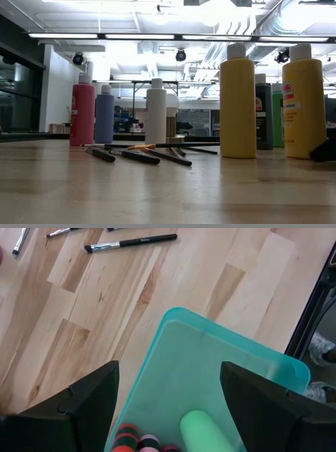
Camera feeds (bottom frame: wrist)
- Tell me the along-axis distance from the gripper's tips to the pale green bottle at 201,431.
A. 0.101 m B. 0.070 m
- A.
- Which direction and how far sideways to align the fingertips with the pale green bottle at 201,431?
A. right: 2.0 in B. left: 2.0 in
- A.
